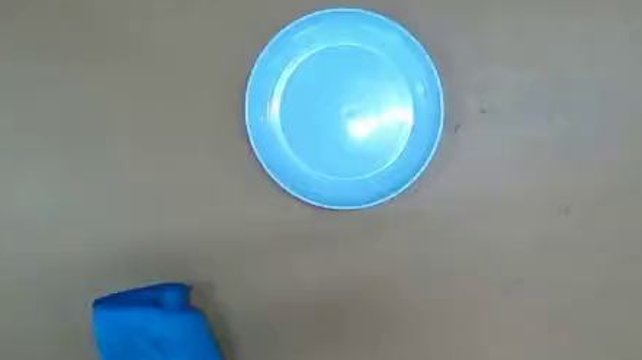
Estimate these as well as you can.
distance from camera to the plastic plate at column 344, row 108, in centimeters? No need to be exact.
Its depth is about 58 cm.
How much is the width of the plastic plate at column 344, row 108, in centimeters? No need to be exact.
The plastic plate at column 344, row 108: about 20 cm.
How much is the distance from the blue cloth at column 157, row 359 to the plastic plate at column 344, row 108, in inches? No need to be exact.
Straight line: 13 in.
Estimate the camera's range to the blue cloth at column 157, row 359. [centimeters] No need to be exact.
Estimated at 58 cm.
